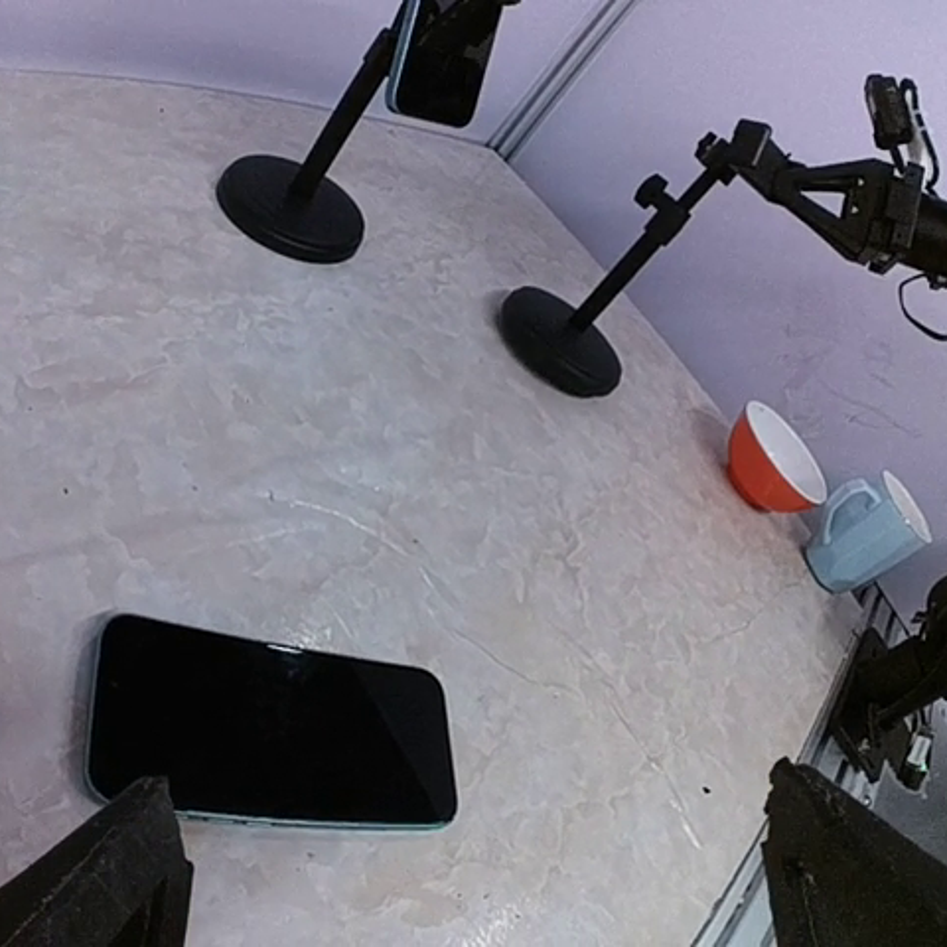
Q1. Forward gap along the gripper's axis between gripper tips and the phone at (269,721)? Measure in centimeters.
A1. 11.4 centimeters.

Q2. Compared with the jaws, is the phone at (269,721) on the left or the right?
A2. Left.

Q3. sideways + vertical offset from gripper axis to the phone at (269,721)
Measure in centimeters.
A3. 7.3 centimeters left, 10.0 centimeters down.

